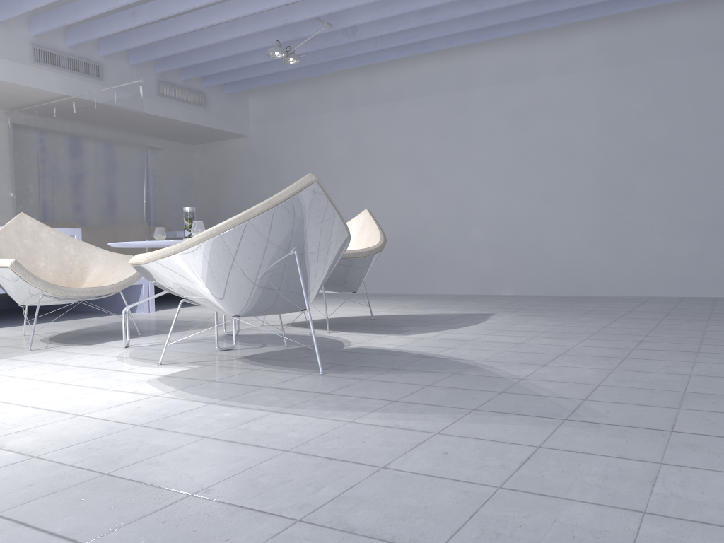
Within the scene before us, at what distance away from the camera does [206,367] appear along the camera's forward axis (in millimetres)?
2575

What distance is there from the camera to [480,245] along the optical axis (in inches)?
256

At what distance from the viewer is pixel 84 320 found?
4768mm

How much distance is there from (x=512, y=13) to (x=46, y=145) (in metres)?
4.48

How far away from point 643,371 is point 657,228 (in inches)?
152

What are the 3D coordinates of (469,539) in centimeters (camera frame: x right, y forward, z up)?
(17, 97, -41)

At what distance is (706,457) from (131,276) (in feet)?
10.3

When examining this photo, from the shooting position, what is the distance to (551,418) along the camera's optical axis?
65.0 inches

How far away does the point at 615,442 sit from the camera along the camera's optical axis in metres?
1.44

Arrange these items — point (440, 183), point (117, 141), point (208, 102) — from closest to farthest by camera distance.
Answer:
point (117, 141) → point (440, 183) → point (208, 102)

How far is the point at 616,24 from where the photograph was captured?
5.77m

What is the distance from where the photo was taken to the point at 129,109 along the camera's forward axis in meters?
5.42

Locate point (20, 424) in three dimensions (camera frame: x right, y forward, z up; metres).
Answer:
(-0.94, 1.73, -0.42)

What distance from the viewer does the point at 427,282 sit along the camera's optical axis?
6833 mm

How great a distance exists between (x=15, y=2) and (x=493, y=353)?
4.79 m

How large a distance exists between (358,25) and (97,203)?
2889 millimetres

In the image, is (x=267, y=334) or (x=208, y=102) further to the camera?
(x=208, y=102)

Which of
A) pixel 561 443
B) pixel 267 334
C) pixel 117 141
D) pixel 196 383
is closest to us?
pixel 561 443

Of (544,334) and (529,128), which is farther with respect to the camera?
(529,128)

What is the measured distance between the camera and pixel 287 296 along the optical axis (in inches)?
101

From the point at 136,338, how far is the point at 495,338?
79.4 inches

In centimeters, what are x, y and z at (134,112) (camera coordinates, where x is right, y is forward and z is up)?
(-195, 538, 136)

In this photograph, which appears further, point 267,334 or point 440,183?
point 440,183
